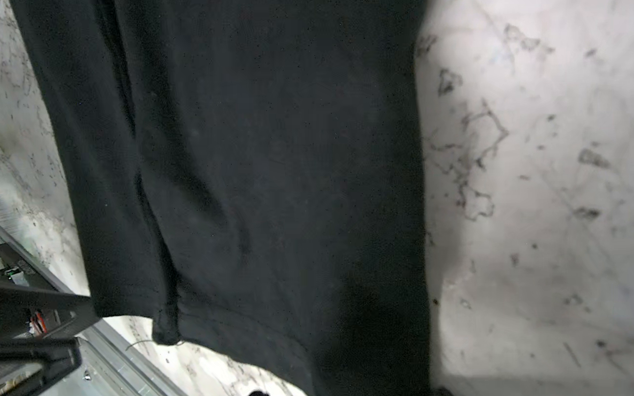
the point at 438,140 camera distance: 78 mm
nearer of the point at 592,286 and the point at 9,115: the point at 592,286
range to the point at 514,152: 68 mm
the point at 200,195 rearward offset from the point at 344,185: 39 mm
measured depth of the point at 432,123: 78 mm
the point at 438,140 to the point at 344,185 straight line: 25 mm
